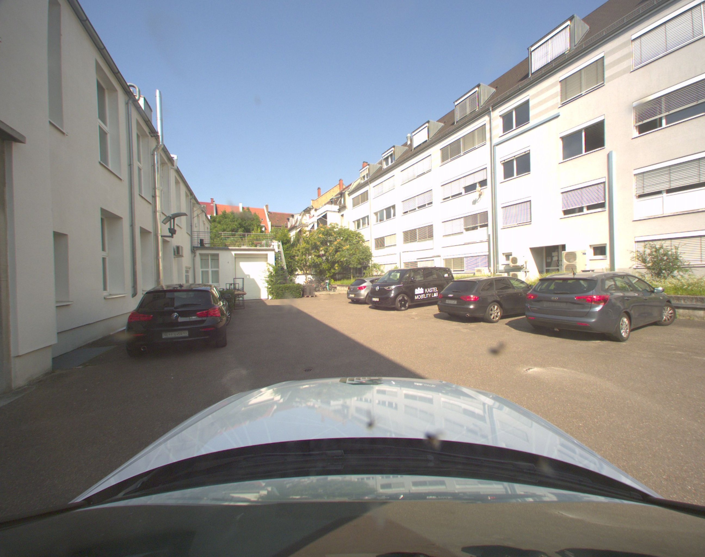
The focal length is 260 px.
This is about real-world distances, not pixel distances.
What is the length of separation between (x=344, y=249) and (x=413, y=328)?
71.4ft

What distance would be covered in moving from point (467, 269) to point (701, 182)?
11.6 meters

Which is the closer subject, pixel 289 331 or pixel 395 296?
pixel 289 331

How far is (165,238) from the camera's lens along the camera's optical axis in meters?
11.6

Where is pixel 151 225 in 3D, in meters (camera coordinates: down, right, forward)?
(-2.11, -8.53, 10.93)

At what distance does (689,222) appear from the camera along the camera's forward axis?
35.6ft

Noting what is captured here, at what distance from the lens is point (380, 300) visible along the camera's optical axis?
38.3ft

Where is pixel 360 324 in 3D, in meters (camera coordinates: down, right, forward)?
(1.51, 0.11, 8.46)

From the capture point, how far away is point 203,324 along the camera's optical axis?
5283 mm

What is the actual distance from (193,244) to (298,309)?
44.7 ft

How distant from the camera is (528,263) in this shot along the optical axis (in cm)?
1631

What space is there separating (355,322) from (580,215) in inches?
545

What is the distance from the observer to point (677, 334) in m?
5.92

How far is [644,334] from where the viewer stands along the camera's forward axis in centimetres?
602

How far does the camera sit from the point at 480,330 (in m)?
7.09

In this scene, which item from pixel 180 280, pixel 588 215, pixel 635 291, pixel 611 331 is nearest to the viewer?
pixel 611 331

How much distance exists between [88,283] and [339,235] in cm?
2589

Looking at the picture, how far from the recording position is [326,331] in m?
7.46

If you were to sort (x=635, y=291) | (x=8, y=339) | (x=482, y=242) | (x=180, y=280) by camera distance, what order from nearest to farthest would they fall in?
(x=8, y=339)
(x=635, y=291)
(x=180, y=280)
(x=482, y=242)

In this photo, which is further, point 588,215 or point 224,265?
point 224,265

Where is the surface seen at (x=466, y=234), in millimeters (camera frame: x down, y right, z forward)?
(-3232, 8395, 20373)

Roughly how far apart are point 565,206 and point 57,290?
19847mm
